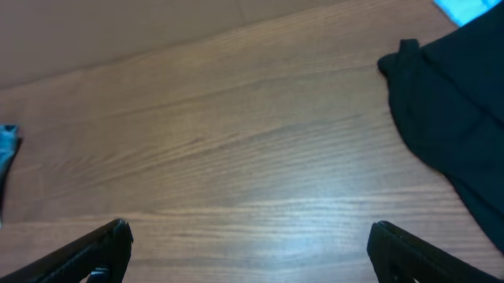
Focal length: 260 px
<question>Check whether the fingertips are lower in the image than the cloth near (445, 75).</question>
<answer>yes</answer>
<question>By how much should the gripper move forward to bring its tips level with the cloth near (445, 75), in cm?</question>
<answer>30.3 cm</answer>
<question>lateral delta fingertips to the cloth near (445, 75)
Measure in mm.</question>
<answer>281 mm right</answer>
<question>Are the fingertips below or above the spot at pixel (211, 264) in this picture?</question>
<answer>above</answer>
